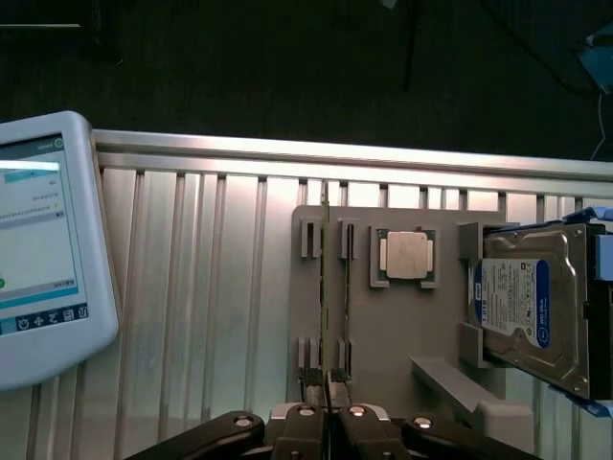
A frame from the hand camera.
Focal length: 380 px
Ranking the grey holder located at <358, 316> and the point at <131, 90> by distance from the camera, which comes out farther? The point at <131, 90>.
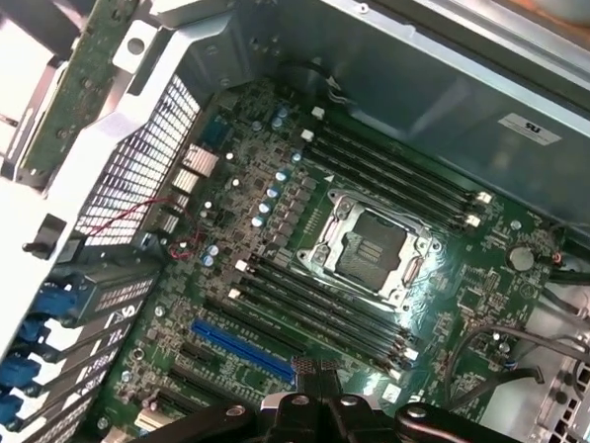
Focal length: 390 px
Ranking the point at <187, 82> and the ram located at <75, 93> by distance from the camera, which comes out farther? The ram located at <75, 93>.
